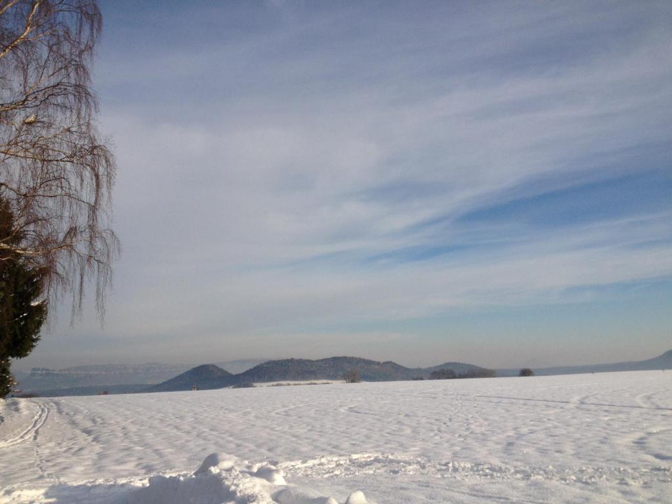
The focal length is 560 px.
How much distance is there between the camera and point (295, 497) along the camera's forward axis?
15.1 feet

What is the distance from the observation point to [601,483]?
5.82 meters

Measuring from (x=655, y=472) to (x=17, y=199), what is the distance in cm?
947

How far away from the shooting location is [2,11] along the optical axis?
325 inches

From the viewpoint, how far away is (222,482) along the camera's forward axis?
4.81m

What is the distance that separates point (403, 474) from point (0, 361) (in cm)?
1085

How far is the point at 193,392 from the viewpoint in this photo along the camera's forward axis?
2609 centimetres

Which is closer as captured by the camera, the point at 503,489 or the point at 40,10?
the point at 503,489

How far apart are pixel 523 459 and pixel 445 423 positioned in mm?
3920

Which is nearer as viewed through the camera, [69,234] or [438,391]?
[69,234]

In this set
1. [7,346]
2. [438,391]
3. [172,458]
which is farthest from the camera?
[438,391]

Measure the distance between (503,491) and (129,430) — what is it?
8.47 meters

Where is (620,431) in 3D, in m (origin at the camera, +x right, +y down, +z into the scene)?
(4.72, 2.98, 9.22)

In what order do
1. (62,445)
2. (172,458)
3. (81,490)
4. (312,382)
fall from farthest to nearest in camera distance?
(312,382) > (62,445) > (172,458) > (81,490)

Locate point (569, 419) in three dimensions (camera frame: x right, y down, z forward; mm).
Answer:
(4633, 3330, 11023)

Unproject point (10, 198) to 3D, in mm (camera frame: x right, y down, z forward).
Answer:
(-5310, -872, 9047)

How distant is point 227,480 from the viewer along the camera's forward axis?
4.80 metres

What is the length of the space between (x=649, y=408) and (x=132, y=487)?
11.2m

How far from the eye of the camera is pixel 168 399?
20.1 m

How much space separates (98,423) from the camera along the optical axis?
13.0m

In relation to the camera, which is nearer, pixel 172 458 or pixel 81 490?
pixel 81 490

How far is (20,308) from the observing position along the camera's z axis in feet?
42.7

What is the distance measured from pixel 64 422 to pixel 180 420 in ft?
9.98
